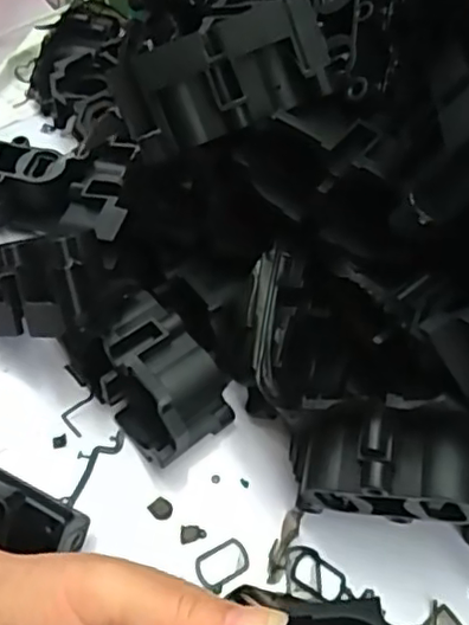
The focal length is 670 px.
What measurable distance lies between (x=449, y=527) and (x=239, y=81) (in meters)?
0.239

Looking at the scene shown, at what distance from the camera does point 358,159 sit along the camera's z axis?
0.298m

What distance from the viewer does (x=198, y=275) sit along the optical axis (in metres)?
0.374

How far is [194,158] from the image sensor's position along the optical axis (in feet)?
1.095

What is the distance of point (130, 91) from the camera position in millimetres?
312

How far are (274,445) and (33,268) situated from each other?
0.157 metres

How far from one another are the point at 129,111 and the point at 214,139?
43 millimetres

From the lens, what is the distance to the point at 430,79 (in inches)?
11.33

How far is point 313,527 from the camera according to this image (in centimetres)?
33.8

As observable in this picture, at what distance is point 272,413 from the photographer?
362mm

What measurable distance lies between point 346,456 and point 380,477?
0.82 inches

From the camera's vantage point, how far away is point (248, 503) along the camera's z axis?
0.346 m

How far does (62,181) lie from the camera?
0.420 meters

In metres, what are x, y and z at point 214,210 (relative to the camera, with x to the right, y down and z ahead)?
(-0.010, -0.055, 0.351)

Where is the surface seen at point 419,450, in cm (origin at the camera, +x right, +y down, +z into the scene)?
(7.7, 5.6, 28.9)

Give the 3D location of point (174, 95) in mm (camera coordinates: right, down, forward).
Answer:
(-29, -105, 314)
